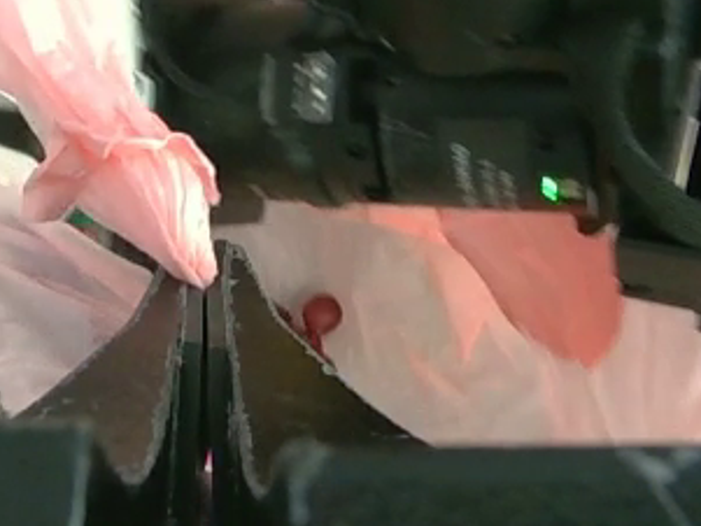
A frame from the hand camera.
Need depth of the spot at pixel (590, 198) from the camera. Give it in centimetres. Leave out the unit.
21.6
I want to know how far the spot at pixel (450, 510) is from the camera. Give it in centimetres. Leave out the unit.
3.4
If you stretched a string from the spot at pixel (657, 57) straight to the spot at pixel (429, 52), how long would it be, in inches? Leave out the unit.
1.7
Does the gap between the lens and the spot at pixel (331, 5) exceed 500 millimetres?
nope
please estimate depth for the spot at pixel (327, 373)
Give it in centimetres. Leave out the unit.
9.8
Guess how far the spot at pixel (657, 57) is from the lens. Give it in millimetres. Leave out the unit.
180
